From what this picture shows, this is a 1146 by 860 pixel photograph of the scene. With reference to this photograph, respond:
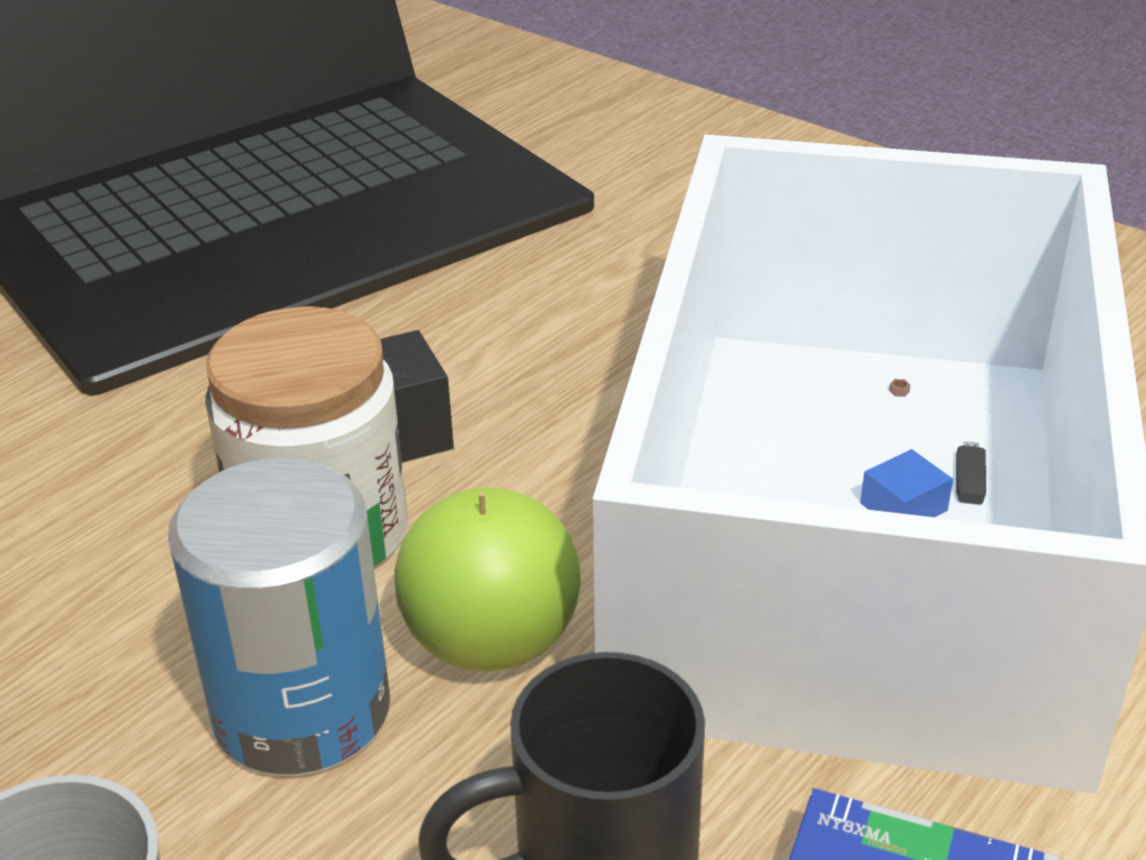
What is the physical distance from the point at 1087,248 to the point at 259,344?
379 millimetres

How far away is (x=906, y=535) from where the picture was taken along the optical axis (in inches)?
21.54

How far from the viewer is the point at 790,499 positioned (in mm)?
746

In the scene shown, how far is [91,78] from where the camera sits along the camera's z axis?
1.001 metres

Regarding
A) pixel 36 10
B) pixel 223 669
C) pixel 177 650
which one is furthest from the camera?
pixel 36 10

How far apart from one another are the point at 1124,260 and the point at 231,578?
604mm

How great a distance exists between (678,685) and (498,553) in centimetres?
11.1

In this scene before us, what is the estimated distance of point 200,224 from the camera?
952 millimetres

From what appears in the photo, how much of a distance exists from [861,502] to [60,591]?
14.87 inches

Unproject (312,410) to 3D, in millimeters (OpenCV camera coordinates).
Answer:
(-109, -8, 647)

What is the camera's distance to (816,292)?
82.9 centimetres

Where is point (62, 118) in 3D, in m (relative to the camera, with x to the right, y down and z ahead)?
(-0.330, -0.201, 0.995)

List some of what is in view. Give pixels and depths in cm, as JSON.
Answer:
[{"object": "laptop", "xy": [232, 172], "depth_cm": 100.5}, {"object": "jar", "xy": [311, 405], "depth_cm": 64.6}]

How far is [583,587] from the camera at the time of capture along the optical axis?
704mm

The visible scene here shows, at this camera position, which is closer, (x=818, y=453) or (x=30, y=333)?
(x=818, y=453)

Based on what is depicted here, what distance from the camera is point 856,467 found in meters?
0.765

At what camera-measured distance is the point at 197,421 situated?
810 mm

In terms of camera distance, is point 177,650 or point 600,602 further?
point 177,650
